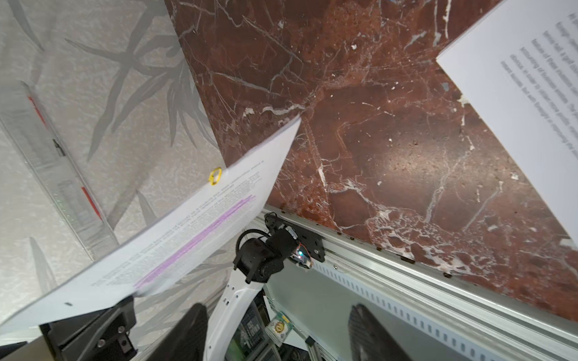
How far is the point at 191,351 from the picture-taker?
7.5 centimetres

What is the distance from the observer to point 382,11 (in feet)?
0.800

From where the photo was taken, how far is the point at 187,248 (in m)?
0.197

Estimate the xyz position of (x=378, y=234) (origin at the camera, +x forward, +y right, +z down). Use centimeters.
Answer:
(38.3, 14.6, 8.3)

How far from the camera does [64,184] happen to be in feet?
1.609

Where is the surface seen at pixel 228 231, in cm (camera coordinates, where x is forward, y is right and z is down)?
(23.6, -6.4, 5.0)

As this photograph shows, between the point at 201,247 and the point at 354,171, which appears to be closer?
the point at 201,247

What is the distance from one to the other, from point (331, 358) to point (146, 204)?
2.482 feet

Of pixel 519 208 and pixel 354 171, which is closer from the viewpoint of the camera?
pixel 519 208

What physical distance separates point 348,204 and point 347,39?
0.761 feet

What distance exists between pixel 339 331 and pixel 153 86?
80.9cm

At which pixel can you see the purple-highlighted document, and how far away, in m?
(184, 238), 0.172 m

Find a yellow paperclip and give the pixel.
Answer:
(215, 175)

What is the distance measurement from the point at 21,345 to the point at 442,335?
21.98 inches

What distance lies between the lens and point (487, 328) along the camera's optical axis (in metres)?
0.319

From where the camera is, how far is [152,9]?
0.583 meters

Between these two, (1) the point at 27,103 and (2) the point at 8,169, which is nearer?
(1) the point at 27,103

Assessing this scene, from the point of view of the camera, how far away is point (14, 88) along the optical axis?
0.380m

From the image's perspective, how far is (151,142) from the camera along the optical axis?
0.624 metres
